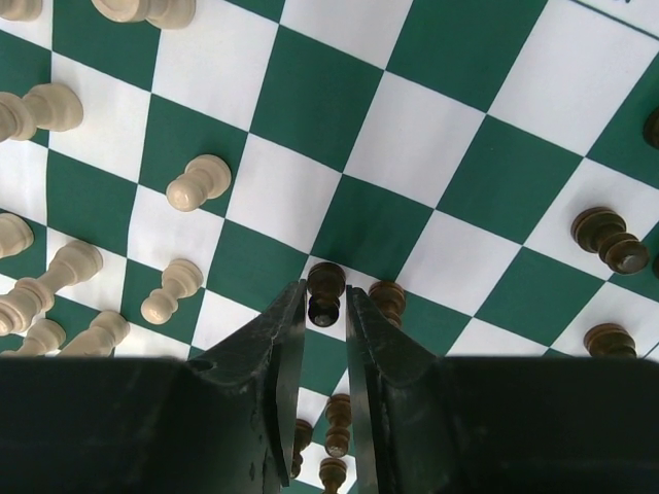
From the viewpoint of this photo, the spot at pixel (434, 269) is 0.161 m away.
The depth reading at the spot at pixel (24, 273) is 0.188 m.
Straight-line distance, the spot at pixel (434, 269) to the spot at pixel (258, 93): 0.093 m.
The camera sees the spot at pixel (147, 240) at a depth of 0.171 m.
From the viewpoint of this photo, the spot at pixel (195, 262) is 0.173 m away.
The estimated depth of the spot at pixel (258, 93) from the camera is 0.138 m.
